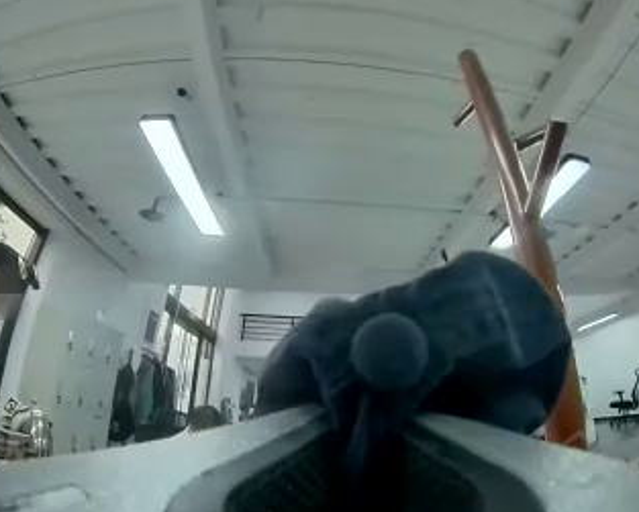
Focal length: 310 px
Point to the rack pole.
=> x=527, y=202
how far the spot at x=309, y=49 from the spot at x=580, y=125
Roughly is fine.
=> 1.8 m
